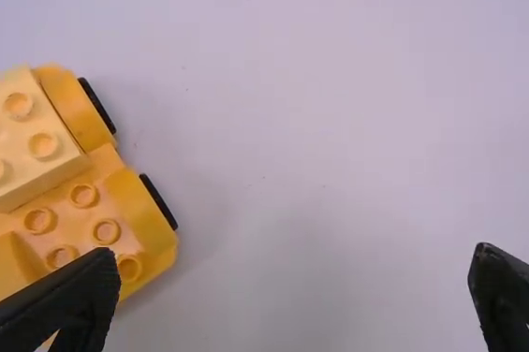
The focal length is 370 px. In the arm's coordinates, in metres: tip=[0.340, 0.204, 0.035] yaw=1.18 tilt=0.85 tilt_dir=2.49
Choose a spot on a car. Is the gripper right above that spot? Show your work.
Car: pixel (140, 216)
Where the gripper would land: (247, 268)
Gap right in the picture ~ -0.044 m
Gap up in the picture ~ 0.017 m
Picture right, in the arm's axes = (cos(yaw), sin(yaw)) = (cos(1.18), sin(1.18)) = (0.381, 0.925)
Picture up, in the arm's axes = (-sin(yaw), cos(yaw)) = (-0.925, 0.381)
Move = gap right * picture right + gap up * picture up = -0.044 * (0.381, 0.925) + 0.017 * (-0.925, 0.381) = (-0.032, -0.034) m
Target = tip + move = (0.340, 0.204) + (-0.032, -0.034) = (0.308, 0.170) m
Length of the move = sqrt((-0.032)**2 + (-0.034)**2) = 0.047 m
Lined up (within 0.02 m)? 0.047 >= 0.02, so no
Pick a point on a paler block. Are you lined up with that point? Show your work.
Paler block: pixel (32, 138)
Where the gripper would land: (247, 268)
Gap right in the picture ~ -0.079 m
Gap up in the picture ~ 0.039 m
Picture right, in the arm's axes = (cos(yaw), sin(yaw)) = (cos(1.18), sin(1.18)) = (0.381, 0.925)
Picture up, in the arm's axes = (-sin(yaw), cos(yaw)) = (-0.925, 0.381)
Move = gap right * picture right + gap up * picture up = -0.079 * (0.381, 0.925) + 0.039 * (-0.925, 0.381) = (-0.066, -0.058) m
Target = tip + move = (0.340, 0.204) + (-0.066, -0.058) = (0.274, 0.146) m
Length of the move = sqrt((-0.066)**2 + (-0.058)**2) = 0.088 m
Lined up (within 0.02 m)? 0.088 >= 0.02, so no
